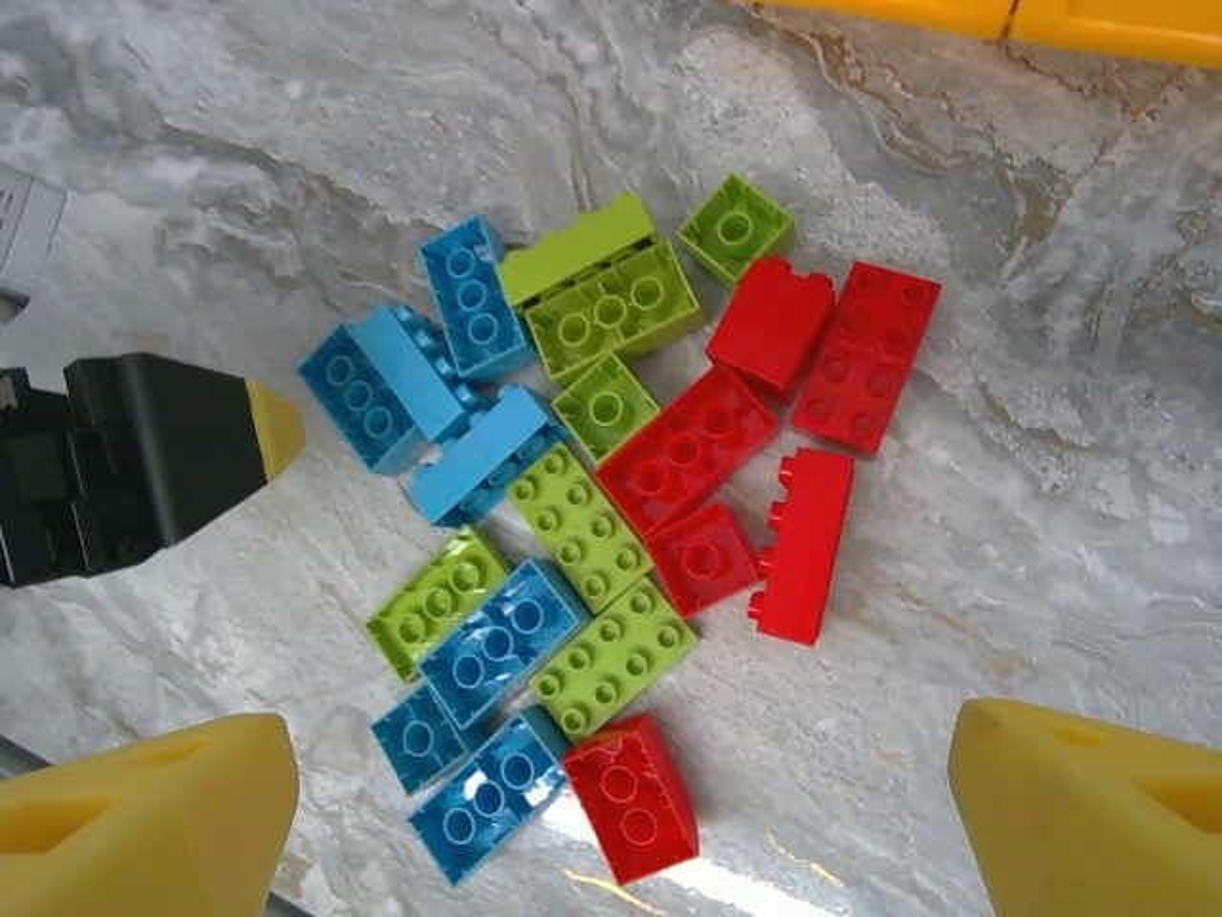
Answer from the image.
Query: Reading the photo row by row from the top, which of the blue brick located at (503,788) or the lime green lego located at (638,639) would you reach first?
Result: The lime green lego
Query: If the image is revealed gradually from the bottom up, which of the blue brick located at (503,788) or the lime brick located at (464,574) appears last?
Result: The lime brick
